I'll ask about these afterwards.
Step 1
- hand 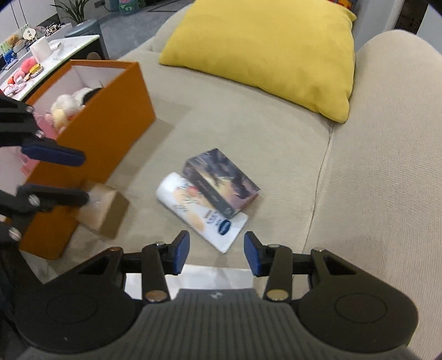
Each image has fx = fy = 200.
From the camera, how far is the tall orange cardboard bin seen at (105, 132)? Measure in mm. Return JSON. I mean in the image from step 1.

{"estimate_mm": 245}

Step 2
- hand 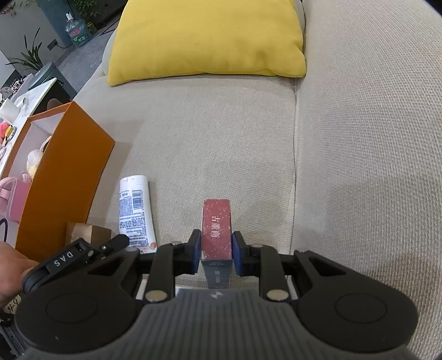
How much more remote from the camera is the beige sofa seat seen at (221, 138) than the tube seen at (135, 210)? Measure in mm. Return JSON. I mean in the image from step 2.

{"estimate_mm": 61}

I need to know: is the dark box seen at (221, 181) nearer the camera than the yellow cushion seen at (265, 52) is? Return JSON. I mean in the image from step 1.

{"estimate": true}

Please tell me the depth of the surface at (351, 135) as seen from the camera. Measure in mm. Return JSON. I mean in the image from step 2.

{"estimate_mm": 162}

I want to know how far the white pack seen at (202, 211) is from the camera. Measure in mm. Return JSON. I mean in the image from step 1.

{"estimate_mm": 253}

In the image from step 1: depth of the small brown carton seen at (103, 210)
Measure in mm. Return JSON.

{"estimate_mm": 228}

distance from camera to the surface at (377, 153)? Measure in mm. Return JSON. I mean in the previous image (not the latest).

{"estimate_mm": 213}

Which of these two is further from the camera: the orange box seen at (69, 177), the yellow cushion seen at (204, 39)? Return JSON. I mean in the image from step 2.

{"estimate": "yellow cushion"}

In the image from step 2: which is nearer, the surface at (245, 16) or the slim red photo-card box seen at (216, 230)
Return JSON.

{"estimate": "slim red photo-card box seen at (216, 230)"}

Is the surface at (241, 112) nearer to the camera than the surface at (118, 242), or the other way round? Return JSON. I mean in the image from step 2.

{"estimate": "surface at (118, 242)"}

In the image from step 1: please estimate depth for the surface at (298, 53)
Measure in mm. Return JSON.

{"estimate_mm": 319}

